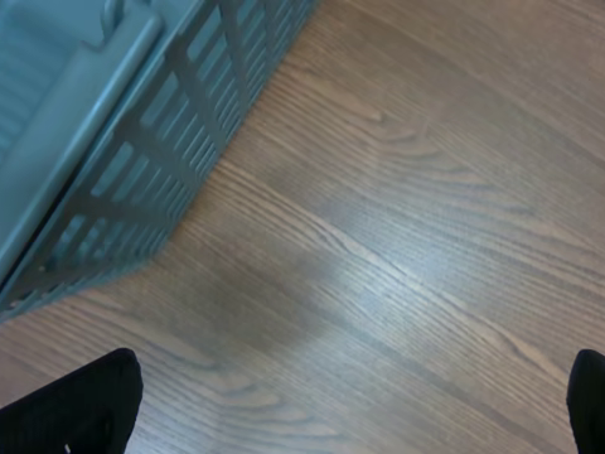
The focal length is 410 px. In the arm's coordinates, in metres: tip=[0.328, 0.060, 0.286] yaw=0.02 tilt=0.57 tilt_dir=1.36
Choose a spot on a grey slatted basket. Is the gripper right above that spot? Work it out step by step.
Grey slatted basket: pixel (76, 208)
Going straight down, the gripper lands at: (301, 295)
Gap right in the image ~ -0.095 m
Gap up in the image ~ 0.046 m
Image right, in the arm's axes = (cos(yaw), sin(yaw)) = (cos(0.02), sin(0.02)) = (1.000, 0.020)
Image up, in the arm's axes = (-sin(yaw), cos(yaw)) = (-0.020, 1.000)
Move = gap right * image right + gap up * image up = -0.095 * (1.000, 0.020) + 0.046 * (-0.020, 1.000) = (-0.096, 0.044) m
New position = tip + move = (0.328, 0.060) + (-0.096, 0.044) = (0.232, 0.104) m
Distance to move = sqrt((-0.096)**2 + 0.044**2) = 0.106 m
Lined up (within 0.02 m)? 0.106 >= 0.02, so no
